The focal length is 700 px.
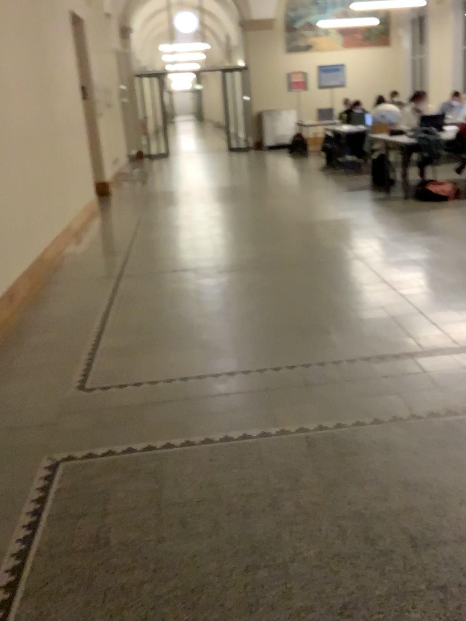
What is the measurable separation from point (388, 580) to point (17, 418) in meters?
2.02

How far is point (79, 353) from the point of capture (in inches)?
165

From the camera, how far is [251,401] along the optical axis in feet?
11.0

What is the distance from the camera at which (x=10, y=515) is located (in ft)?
8.46

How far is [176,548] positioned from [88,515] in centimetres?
40

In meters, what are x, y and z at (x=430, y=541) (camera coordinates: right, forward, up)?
(0.63, 2.22, -0.73)

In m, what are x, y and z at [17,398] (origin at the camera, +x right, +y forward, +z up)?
(-1.10, 3.63, -0.45)

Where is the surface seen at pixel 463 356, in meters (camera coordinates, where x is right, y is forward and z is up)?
(1.22, 3.68, -0.24)

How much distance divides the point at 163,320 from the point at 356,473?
7.35 feet

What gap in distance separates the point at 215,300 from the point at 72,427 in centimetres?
192

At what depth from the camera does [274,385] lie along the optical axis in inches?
138

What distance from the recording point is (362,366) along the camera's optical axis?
3663mm

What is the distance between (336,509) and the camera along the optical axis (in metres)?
2.45

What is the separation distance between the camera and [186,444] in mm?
3008

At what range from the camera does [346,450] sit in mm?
2839

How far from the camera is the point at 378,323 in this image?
14.1ft
